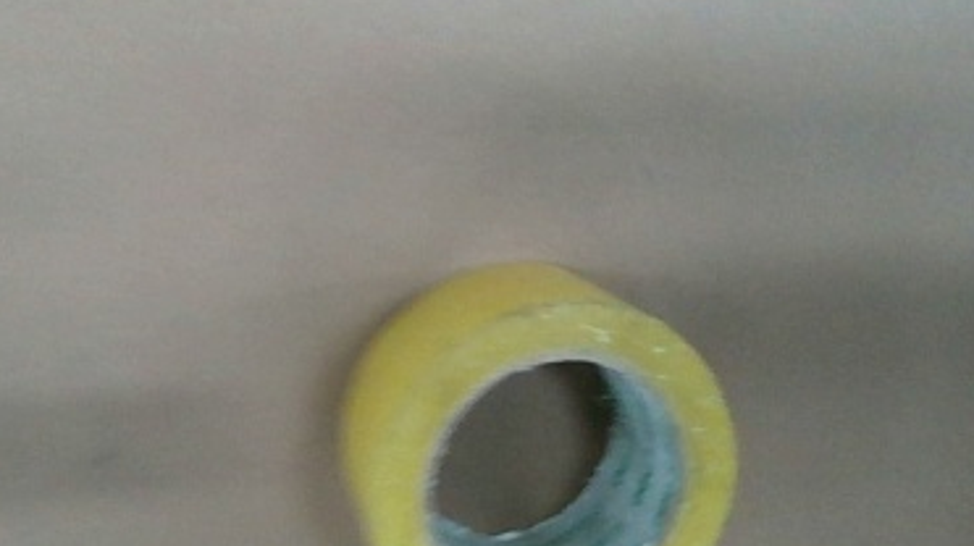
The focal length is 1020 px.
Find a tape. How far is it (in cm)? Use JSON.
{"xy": [634, 536], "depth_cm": 30.8}
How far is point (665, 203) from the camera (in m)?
0.320
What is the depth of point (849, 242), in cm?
33.3
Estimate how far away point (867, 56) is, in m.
0.320
